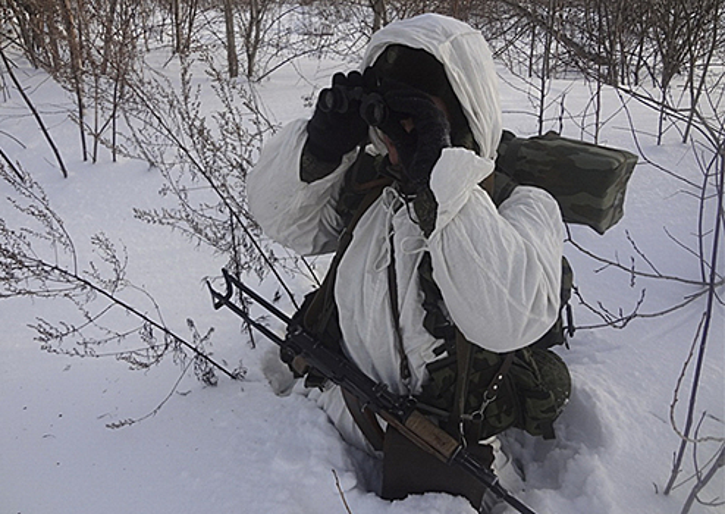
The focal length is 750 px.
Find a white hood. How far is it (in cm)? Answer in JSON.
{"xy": [457, 65], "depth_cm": 151.1}
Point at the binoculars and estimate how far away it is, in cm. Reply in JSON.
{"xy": [357, 100], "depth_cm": 153.1}
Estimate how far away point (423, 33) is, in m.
1.514
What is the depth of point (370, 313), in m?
1.652
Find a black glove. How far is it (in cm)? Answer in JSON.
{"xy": [419, 135], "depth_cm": 146.0}
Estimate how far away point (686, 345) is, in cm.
212.9
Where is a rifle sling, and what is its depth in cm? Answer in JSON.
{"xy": [328, 312], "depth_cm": 178.8}
